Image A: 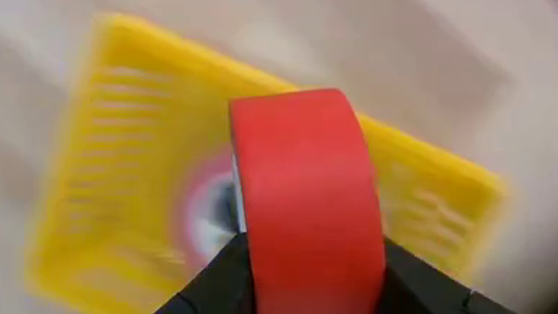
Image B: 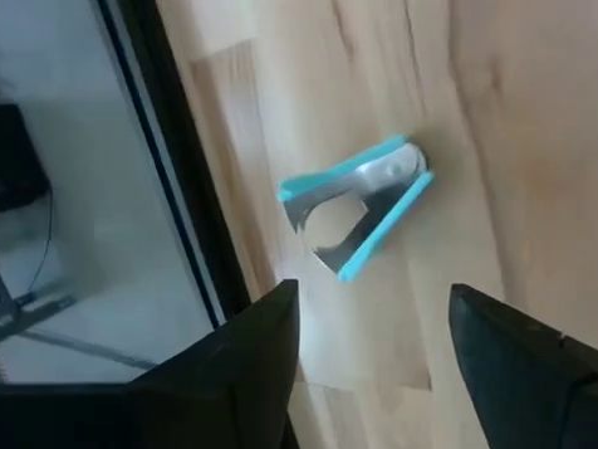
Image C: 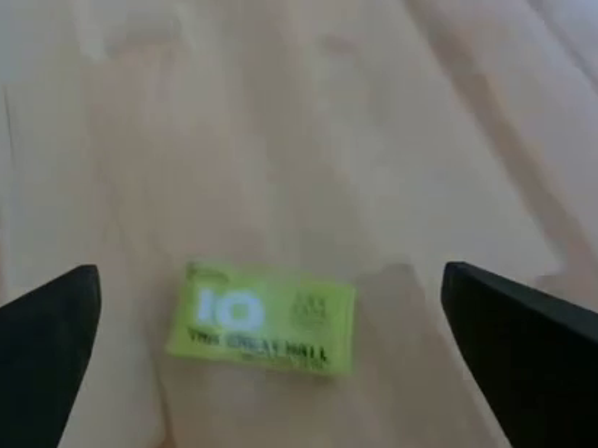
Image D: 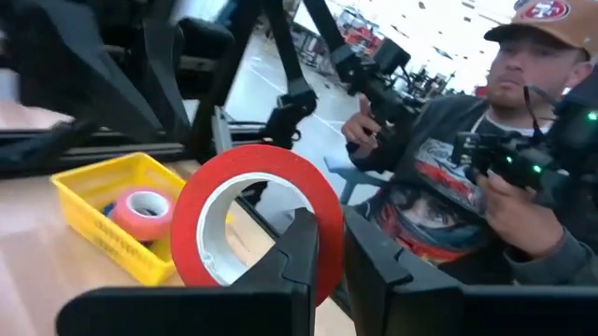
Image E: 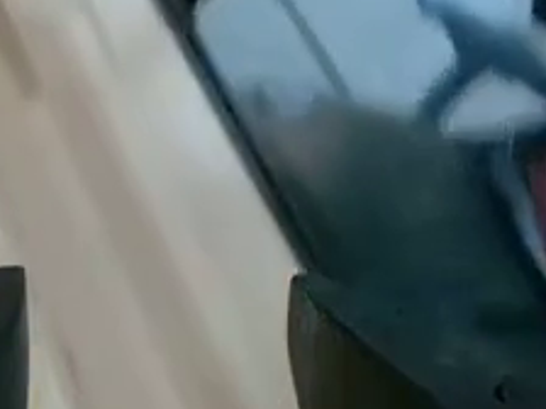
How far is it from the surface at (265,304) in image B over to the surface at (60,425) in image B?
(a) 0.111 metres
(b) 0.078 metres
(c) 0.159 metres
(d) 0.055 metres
(d) 0.055 metres
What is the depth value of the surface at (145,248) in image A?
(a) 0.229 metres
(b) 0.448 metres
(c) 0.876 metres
(a) 0.229 metres
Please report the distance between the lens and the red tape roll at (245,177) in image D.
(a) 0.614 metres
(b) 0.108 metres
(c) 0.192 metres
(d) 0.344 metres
(b) 0.108 metres
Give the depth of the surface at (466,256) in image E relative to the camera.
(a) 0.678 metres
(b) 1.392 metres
(a) 0.678 metres
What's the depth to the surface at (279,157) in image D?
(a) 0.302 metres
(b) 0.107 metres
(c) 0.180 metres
(b) 0.107 metres
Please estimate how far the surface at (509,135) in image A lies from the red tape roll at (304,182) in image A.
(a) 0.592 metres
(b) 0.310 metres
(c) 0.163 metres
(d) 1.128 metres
(c) 0.163 metres
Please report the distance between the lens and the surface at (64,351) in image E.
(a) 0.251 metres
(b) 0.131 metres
(a) 0.251 metres
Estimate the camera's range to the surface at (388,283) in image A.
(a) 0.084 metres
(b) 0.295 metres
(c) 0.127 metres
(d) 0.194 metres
(a) 0.084 metres
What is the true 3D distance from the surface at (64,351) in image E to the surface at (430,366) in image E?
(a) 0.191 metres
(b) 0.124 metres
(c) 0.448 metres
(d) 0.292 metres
(a) 0.191 metres
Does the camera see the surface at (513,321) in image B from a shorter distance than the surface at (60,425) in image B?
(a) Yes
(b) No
(b) No
